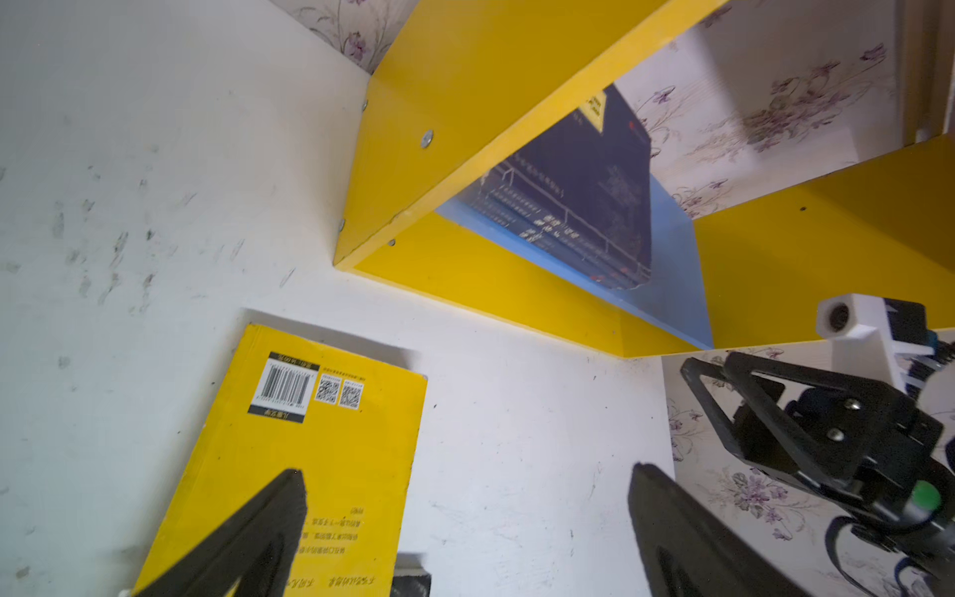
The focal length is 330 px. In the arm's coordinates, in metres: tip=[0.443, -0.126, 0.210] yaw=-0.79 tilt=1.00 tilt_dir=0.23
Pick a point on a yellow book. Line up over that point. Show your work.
Yellow book: pixel (316, 409)
Going straight down, the gripper lands at: (296, 448)
Error right in the picture ≈ 0.010 m
Error up in the picture ≈ 0.024 m
Picture right, in the arm's axes = (cos(yaw), sin(yaw)) = (cos(-0.79), sin(-0.79)) = (0.704, -0.710)
Picture up, in the arm's axes = (-sin(yaw), cos(yaw)) = (0.710, 0.704)
Move = error right × picture right + error up × picture up = 0.010 × (0.704, -0.710) + 0.024 × (0.710, 0.704) = (0.024, 0.010) m
Target = tip + move = (0.443, -0.126) + (0.024, 0.010) = (0.467, -0.116) m
Distance to move = √(0.024² + 0.010²) = 0.026 m
Lined up already (within 0.02 m)? 0.026 ≥ 0.02, so no
